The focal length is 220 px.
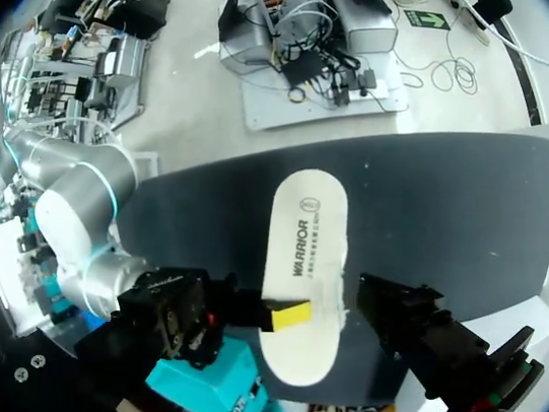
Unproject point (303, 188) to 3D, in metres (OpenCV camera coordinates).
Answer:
(0.025, -0.015, 0.179)

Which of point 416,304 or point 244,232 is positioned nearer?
point 416,304

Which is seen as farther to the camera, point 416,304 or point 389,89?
point 389,89

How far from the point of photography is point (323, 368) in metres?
0.187

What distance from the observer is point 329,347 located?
0.186 metres

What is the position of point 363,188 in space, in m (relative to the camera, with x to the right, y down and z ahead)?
(0.131, -0.026, 0.296)

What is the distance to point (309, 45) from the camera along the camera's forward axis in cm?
80.3

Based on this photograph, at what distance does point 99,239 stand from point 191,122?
121.8cm

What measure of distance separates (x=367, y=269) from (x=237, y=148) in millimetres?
999

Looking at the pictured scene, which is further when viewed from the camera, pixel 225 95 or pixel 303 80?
pixel 225 95

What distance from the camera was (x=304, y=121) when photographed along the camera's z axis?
0.942 metres

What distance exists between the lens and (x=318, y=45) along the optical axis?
0.787 m

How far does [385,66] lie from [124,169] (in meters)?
1.068

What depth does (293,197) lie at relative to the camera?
0.180 metres

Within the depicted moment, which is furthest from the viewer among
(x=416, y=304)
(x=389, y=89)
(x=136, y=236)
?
(x=389, y=89)

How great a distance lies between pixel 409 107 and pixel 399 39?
433 mm

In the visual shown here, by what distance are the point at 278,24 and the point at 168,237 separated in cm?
84.1

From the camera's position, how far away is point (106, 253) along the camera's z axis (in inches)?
8.66

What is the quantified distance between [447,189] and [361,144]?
0.154 meters

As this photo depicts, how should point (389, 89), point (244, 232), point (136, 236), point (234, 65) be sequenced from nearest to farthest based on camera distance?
point (244, 232) < point (136, 236) < point (389, 89) < point (234, 65)

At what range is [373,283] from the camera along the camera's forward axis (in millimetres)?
92

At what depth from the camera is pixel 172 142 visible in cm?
131.5

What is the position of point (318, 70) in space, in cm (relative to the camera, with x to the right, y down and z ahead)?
(19.7, -63.3, 84.2)
